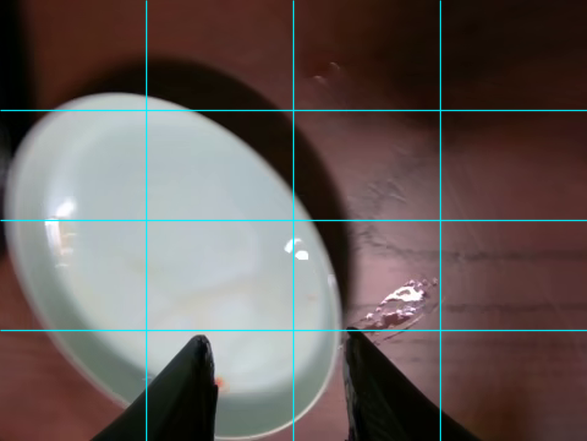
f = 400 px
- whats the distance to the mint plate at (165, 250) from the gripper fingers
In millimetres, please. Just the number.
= 116
